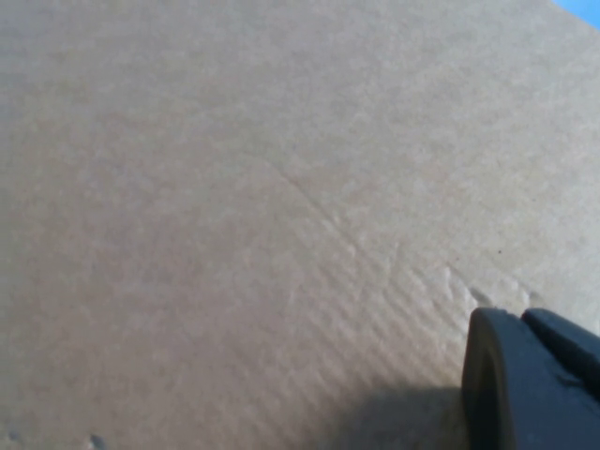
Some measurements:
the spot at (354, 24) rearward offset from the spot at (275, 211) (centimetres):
6
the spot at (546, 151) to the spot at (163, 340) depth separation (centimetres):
5
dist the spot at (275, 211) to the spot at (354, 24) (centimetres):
9
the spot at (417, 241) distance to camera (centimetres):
13
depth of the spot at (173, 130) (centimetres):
14
